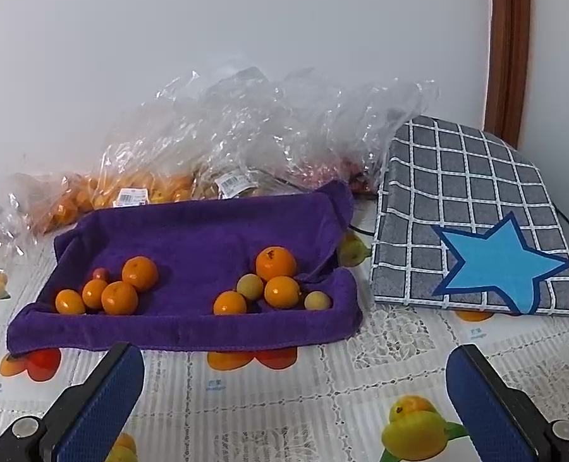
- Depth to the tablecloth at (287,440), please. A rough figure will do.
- 271 mm
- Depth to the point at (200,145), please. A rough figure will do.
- 582 mm
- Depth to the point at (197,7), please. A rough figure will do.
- 527 mm
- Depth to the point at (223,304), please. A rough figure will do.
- 364 mm
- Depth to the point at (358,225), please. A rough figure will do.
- 502 mm
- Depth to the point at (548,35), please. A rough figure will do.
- 473 mm
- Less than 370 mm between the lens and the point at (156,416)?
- yes
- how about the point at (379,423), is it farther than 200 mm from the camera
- yes
